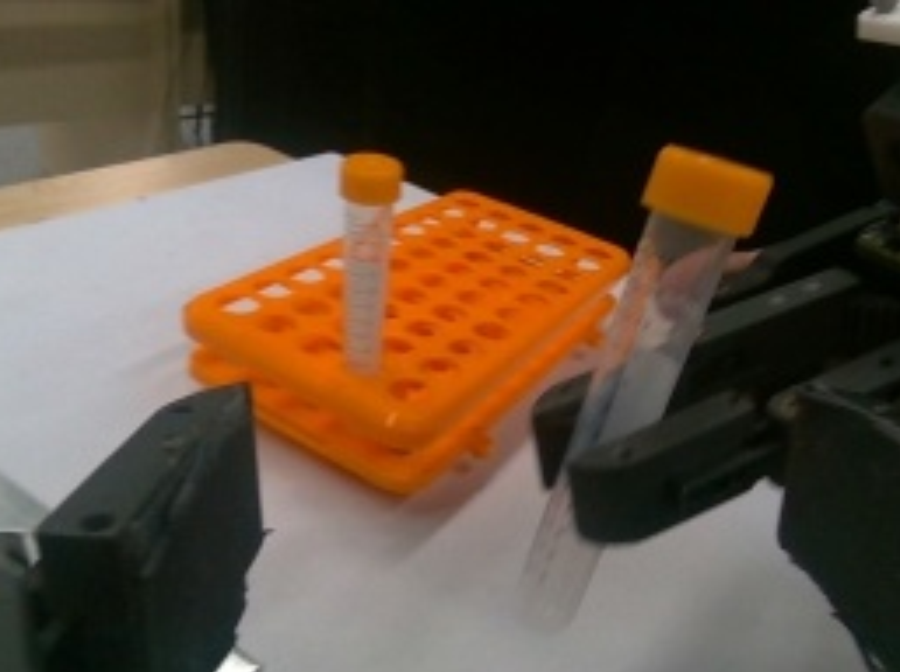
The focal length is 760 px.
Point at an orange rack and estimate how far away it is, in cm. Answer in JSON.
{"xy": [502, 278], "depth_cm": 38.9}
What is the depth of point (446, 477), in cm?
33.3
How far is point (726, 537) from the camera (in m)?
0.333
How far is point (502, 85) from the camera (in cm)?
120.7
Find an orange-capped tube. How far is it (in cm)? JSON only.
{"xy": [369, 169], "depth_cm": 25.0}
